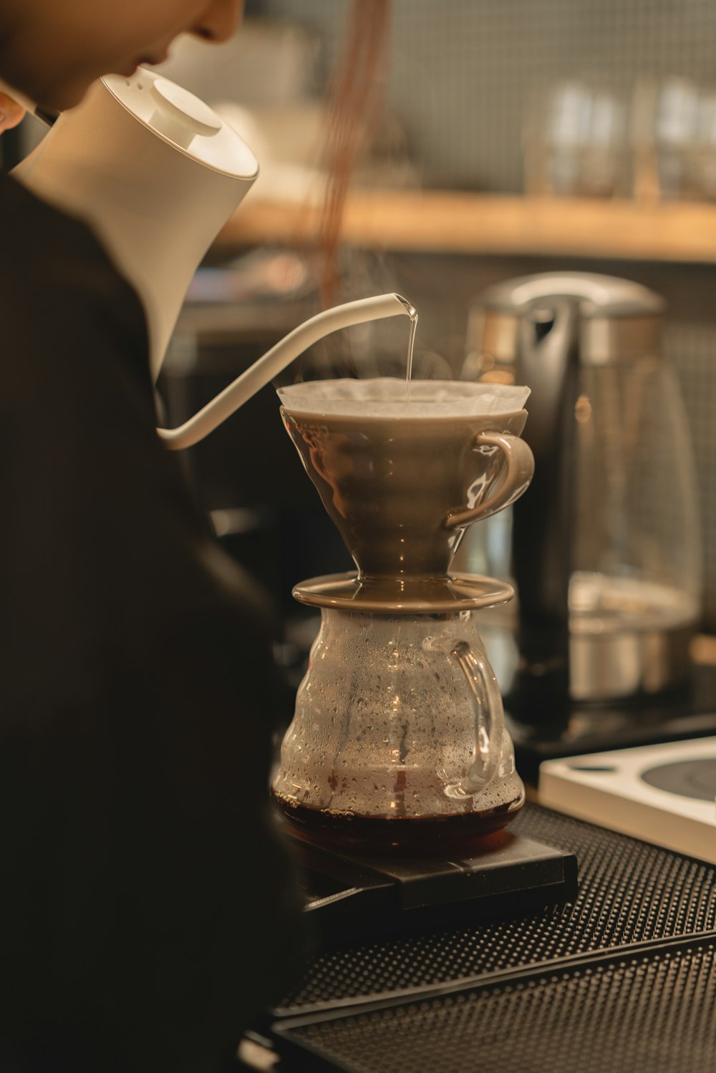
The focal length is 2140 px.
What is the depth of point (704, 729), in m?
1.298
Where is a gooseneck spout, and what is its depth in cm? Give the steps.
Location: (279, 363)
Opposite edges: (163, 440), (397, 294)
Size in the image = sqrt((397 - 163)**2 + (440 - 294)**2) = 276 px
Physical size ~ 12.5 cm
Distance from the camera = focal length * physical size / size in the image = 2140 * 12.5 / 276 = 96.9 cm
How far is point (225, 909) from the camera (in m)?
0.757
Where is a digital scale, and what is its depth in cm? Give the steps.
Location: (428, 886)
Opposite edges: (304, 897), (574, 873)
Size in the image = sqrt((574 - 304)**2 + (897 - 873)**2) = 271 px
Physical size ~ 11.8 cm
Distance from the camera = focal length * physical size / size in the image = 2140 * 11.8 / 271 = 93.2 cm
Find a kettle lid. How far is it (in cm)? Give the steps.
Location: (184, 122)
Opposite edges: (111, 74), (257, 173)
Size in the image = sqrt((257 - 111)**2 + (173 - 74)**2) = 176 px
Physical size ~ 8.4 cm
Distance from the camera = focal length * physical size / size in the image = 2140 * 8.4 / 176 = 102.1 cm
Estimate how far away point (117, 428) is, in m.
0.733
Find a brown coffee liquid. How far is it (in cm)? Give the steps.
Location: (395, 828)
Opposite edges: (292, 828), (502, 826)
Size in the image = sqrt((502 - 292)**2 + (828 - 826)**2) = 210 px
Physical size ~ 9.3 cm
Distance from the camera = focal length * physical size / size in the image = 2140 * 9.3 / 210 = 94.8 cm
